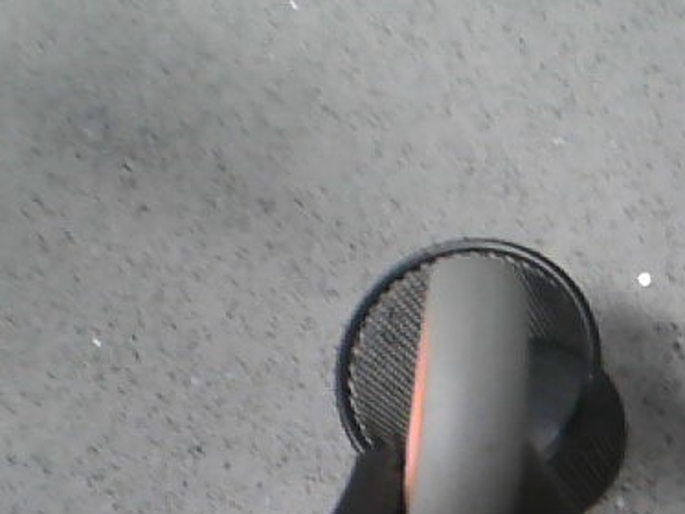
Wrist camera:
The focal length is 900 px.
Question: Which would the camera see as farther away: the surface at <131, 63> or the surface at <439, 235>?
a. the surface at <131, 63>
b. the surface at <439, 235>
Answer: a

Question: how far the surface at <682, 474> from the surface at <415, 445>
a. 11.2 inches
b. 6.9 inches
c. 18.1 inches
Answer: a

Question: Now find how far the surface at <465, 470> is from the surface at <439, 235>.
a. 13.6 inches
b. 5.6 inches
c. 8.7 inches
Answer: a

Question: Tell me if the surface at <415, 445> is farther away than the surface at <579, 461>.
a. No
b. Yes
Answer: a

Question: Which one is closer up, the surface at <682, 474> or the surface at <465, 470>?
a. the surface at <682, 474>
b. the surface at <465, 470>
Answer: b

